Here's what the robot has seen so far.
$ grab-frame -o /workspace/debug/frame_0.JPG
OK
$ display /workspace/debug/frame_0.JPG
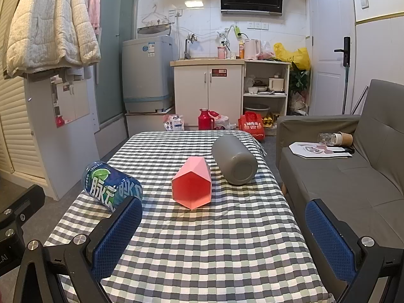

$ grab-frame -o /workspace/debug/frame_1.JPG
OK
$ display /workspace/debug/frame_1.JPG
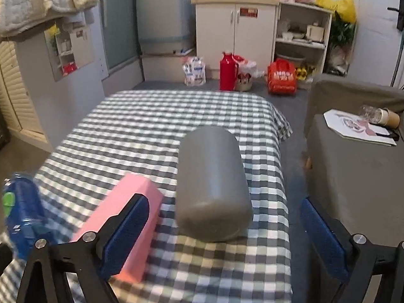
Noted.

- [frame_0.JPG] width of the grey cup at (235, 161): 2.5 inches
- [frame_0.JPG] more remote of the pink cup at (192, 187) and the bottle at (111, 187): the pink cup
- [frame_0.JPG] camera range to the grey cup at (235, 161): 13.7 inches
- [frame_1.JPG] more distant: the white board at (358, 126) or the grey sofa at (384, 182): the white board
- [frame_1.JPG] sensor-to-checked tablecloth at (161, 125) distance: 13.0 inches
